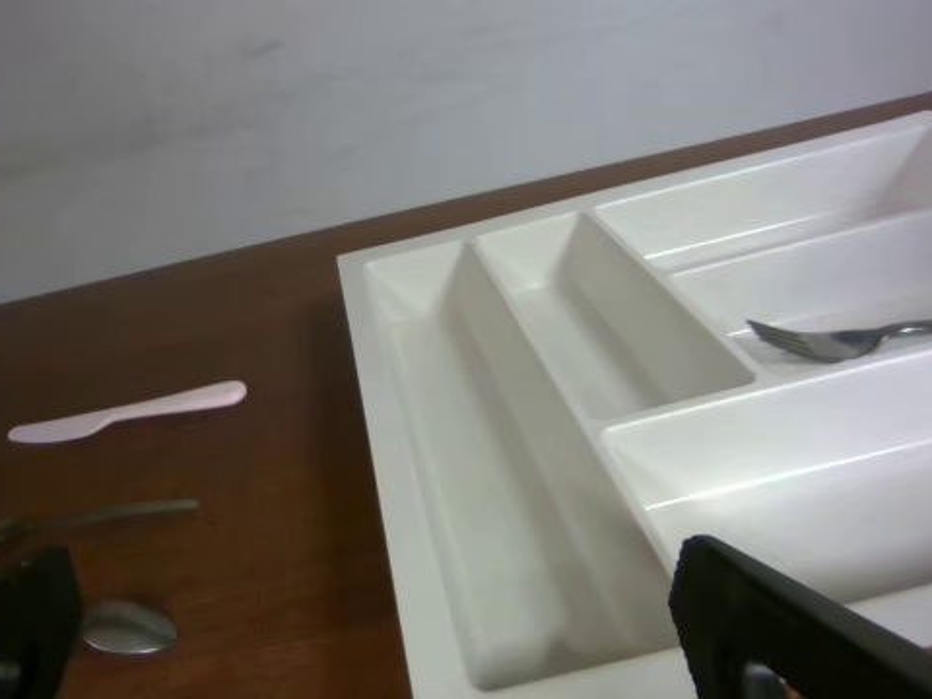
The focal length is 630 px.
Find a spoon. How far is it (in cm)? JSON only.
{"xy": [127, 630], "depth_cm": 28.0}
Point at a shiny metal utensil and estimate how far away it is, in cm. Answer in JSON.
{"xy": [773, 336], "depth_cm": 35.2}
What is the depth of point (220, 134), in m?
0.56
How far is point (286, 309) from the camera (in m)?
0.50
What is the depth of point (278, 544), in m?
0.31
